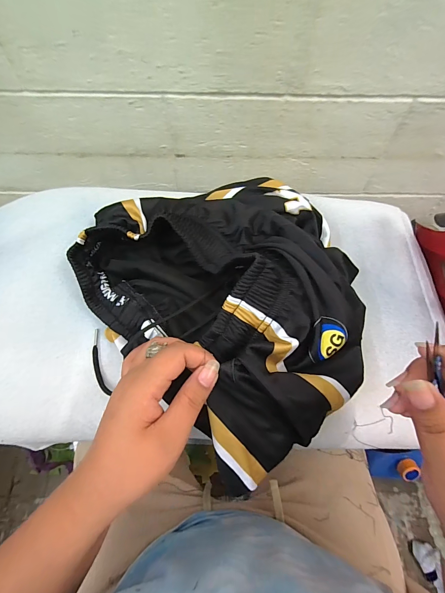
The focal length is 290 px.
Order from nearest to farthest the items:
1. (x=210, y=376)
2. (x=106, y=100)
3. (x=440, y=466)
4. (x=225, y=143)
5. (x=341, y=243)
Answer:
1. (x=440, y=466)
2. (x=210, y=376)
3. (x=341, y=243)
4. (x=106, y=100)
5. (x=225, y=143)

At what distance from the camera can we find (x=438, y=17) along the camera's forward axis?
1.265 feet

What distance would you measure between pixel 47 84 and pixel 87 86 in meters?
0.063

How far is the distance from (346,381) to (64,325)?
11.82 inches

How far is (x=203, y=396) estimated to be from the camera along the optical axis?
0.215 meters

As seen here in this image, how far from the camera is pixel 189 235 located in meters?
0.324

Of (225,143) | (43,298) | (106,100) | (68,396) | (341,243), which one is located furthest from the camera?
(225,143)

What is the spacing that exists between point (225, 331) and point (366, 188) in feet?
1.804

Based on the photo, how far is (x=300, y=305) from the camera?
0.267 metres

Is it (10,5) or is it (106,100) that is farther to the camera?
(106,100)

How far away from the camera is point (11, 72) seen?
436 mm

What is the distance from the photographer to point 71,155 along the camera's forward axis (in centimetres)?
56.9

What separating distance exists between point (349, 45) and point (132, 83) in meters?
0.321

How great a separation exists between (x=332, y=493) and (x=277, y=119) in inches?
24.01

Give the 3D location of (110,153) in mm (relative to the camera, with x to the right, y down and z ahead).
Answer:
(-215, -275, 565)

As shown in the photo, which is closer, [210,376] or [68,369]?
[210,376]

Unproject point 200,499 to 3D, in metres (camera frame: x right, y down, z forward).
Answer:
(-0.032, 0.299, 0.430)

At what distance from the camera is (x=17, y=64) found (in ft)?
1.408

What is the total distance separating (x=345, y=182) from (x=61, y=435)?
0.666 metres

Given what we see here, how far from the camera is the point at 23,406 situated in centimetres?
30.2

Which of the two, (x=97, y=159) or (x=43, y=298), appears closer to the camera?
(x=43, y=298)

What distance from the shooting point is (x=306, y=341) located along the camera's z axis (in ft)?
0.857

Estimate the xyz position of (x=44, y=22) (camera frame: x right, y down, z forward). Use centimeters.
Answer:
(-23.6, -36.2, 38.8)
